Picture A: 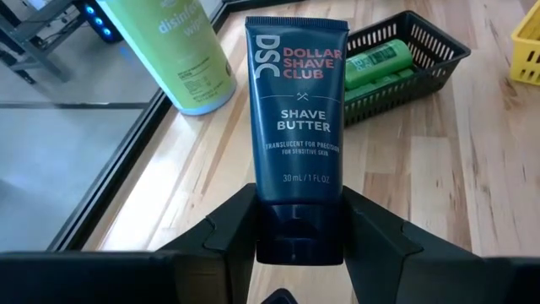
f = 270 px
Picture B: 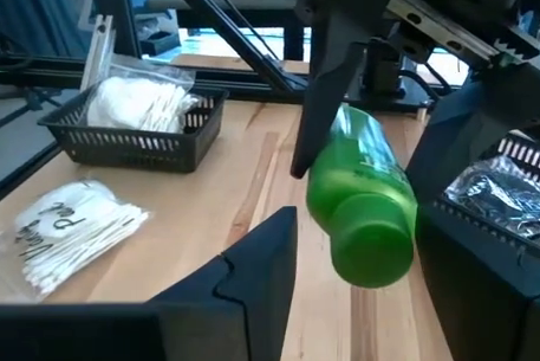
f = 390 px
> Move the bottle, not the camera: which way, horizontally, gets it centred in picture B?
left
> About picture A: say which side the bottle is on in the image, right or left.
left
